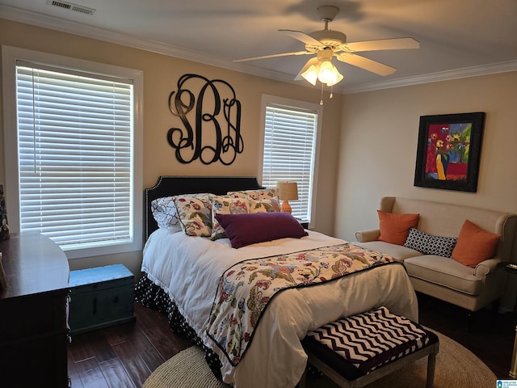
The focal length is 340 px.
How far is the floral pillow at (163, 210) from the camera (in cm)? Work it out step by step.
Edges: (168, 196), (168, 228)
True size ≈ 31.4 cm
Apparent size = 228 − 196 = 32 px
Depth = focal length × true size ÷ apparent size = 340 × 31.4 ÷ 32 = 333.6 cm
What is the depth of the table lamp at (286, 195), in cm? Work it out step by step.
Edges: (286, 181), (289, 213)
True size ≈ 38.8 cm
Apparent size = √((289 − 286)² + (213 − 181)²) = 32 px
Depth = focal length × true size ÷ apparent size = 340 × 38.8 ÷ 32 = 412.2 cm
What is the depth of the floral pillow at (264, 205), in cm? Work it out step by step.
Edges: (248, 206), (279, 204)
True size ≈ 31.1 cm
Apparent size = √((279 − 248)² + (206 − 204)²) = 31 px
Depth = focal length × true size ÷ apparent size = 340 × 31.1 ÷ 31 = 341.1 cm
